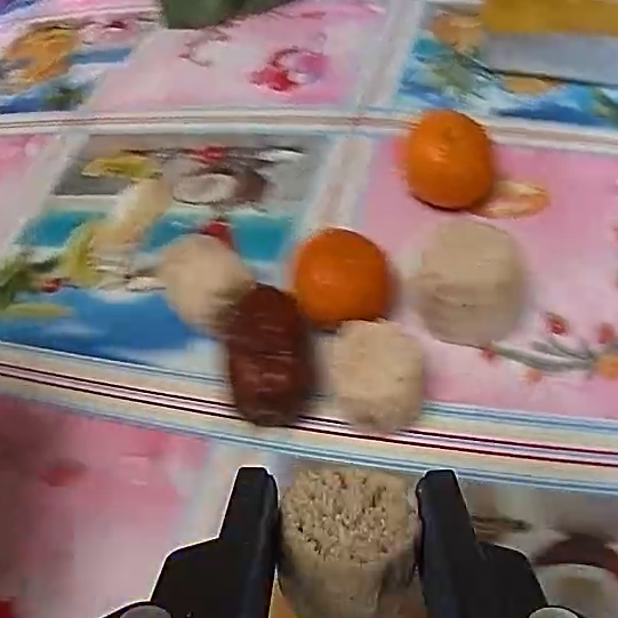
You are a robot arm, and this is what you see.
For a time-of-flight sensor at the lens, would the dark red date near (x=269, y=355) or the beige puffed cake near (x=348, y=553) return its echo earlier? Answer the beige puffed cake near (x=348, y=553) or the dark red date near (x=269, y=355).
the beige puffed cake

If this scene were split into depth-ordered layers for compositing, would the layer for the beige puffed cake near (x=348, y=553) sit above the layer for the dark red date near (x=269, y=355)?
yes

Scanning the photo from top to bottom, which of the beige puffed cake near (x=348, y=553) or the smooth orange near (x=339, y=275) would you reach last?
the beige puffed cake

